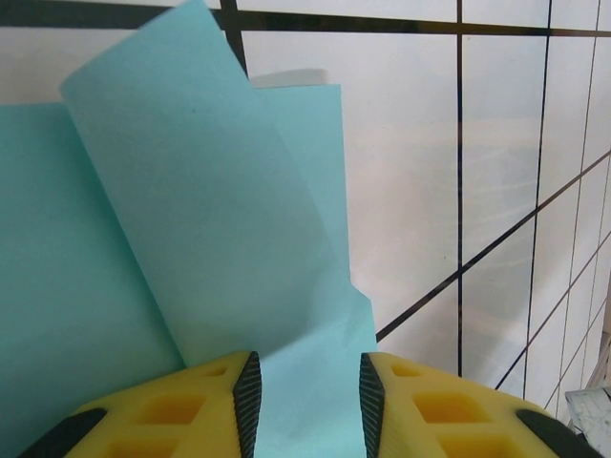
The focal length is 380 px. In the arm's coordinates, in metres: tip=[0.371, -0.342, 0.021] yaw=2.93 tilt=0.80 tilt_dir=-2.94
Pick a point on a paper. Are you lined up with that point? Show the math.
Paper: at (206, 190)
Where the gripper would land if it went straight down: (286, 356)
Gap right in the image ~ -0.021 m
Gap up in the image ~ 0.045 m
Image right, in the arm's axes = (cos(yaw), sin(yaw)) = (cos(2.93), sin(2.93)) = (-0.978, 0.210)
Image up, in the arm's axes = (-sin(yaw), cos(yaw)) = (-0.210, -0.978)
Move = gap right * image right + gap up * image up = -0.021 * (-0.978, 0.210) + 0.045 * (-0.210, -0.978) = (0.011, -0.048) m
New position = tip + move = (0.371, -0.342) + (0.011, -0.048) = (0.382, -0.390) m
Distance to move = sqrt(0.011**2 + (-0.048)**2) = 0.049 m
Lined up (within 0.02 m)? 0.049 >= 0.02, so no
